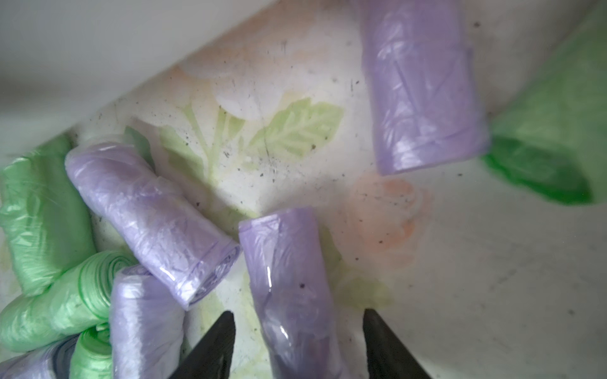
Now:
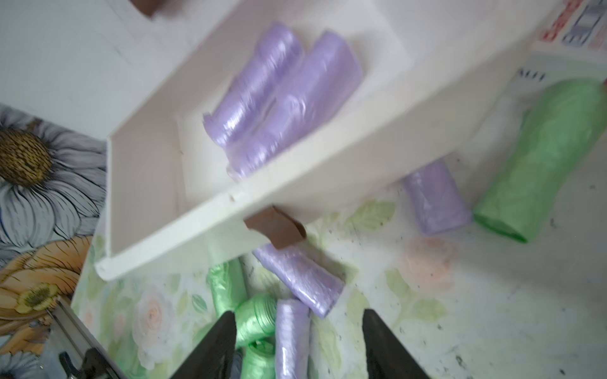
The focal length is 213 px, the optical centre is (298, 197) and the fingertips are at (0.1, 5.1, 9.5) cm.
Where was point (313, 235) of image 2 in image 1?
[198, 159]
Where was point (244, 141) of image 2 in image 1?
out of view
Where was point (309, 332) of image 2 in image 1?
[183, 313]
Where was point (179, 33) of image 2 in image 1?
out of view
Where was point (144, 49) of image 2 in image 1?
out of view
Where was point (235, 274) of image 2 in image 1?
[62, 218]
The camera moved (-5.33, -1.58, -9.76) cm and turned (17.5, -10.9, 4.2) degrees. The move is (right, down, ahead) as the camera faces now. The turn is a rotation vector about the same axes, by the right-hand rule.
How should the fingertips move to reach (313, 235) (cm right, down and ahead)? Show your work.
Match in image 1: (198, 159)
Lens distortion: small
Without the rotation = (198, 159) rotated by (-17.5, 10.9, -4.2) degrees = (244, 231)
Shift in x = 244 - 313 = -69 px
Pixels from centre = 244 - 298 = -54 px
Depth = (focal length * move right - pixels from centre * move ahead) / shift = (213 * (-5.33) - (-54) * (-9.76)) / (-69) = (-1135.29 - 527.04) / (-69) = -1662.33 / (-69) = 24.1 cm
Right of the camera: about 1.7 cm
Down from the camera: about 4.0 cm
From the fingertips = (right, down, depth) - fingertips = (1.7, 4.0, 24.1) - (0.1, 5.1, 9.5) = (1.6, -1.1, 14.6) cm
Between the fingers? no
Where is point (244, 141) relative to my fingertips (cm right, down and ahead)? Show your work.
Match in image 1: out of view, so can't triangulate
Depth: about 17.2 cm
Right of the camera: about -4.3 cm
Down from the camera: about -4.2 cm
From the fingertips = (right, down, depth) - fingertips = (-4.3, -4.2, 17.2) - (0.1, 5.1, 9.5) = (-4.4, -9.3, 7.7) cm
Between the fingers? no
